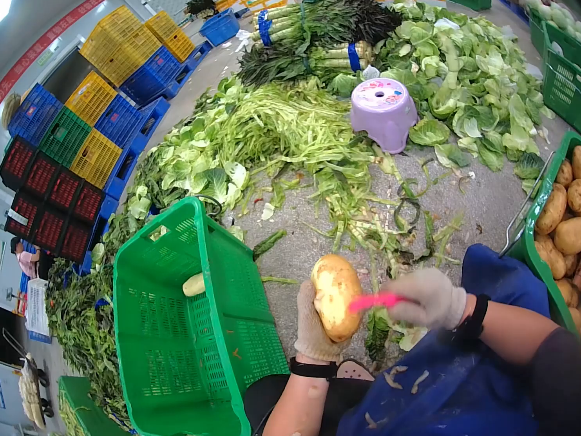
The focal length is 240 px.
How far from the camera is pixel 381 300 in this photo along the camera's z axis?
28.6 cm

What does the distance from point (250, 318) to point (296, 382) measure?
13.84 inches

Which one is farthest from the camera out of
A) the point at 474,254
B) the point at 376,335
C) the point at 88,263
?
the point at 88,263

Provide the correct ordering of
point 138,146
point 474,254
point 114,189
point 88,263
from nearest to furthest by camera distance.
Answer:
point 474,254 < point 88,263 < point 114,189 < point 138,146

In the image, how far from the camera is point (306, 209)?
93.4 cm

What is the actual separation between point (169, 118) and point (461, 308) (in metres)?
2.499

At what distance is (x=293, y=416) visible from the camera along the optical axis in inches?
10.36

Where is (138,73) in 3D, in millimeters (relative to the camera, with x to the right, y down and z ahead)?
(-1664, -1613, 1916)

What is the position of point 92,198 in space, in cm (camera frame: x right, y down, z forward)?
(-163.2, -16.5, 148.4)

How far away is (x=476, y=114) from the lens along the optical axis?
70.0 centimetres

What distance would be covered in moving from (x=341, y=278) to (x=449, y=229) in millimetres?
586

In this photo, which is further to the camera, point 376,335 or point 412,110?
point 412,110

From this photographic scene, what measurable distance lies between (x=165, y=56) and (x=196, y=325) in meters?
2.799

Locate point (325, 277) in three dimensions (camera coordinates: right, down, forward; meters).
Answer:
(0.049, 0.084, 0.332)

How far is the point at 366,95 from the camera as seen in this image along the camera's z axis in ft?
2.627

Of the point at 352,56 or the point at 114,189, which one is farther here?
the point at 114,189

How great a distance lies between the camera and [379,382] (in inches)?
14.86

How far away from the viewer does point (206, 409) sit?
671 millimetres

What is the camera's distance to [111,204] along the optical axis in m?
1.660

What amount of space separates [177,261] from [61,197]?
1.362 meters

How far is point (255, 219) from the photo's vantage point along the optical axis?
1.012m

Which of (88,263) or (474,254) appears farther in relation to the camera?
(88,263)

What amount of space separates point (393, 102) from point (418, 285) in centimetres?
72.7
